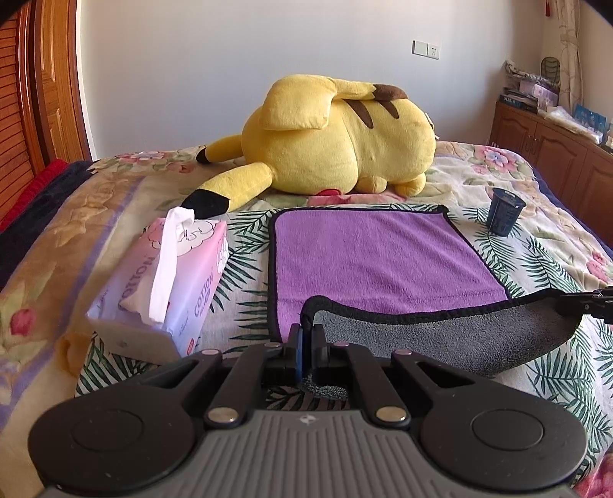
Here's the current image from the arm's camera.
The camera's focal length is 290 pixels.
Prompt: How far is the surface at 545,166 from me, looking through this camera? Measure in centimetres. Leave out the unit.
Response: 109.7

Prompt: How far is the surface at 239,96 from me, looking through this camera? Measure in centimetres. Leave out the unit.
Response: 126.4

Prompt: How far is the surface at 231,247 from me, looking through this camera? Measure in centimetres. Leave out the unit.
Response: 35.3

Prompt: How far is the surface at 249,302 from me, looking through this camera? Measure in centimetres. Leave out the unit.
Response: 28.3

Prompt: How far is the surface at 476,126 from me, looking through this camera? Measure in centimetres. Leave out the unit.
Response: 147.1

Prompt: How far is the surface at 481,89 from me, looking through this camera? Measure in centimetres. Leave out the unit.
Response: 130.0

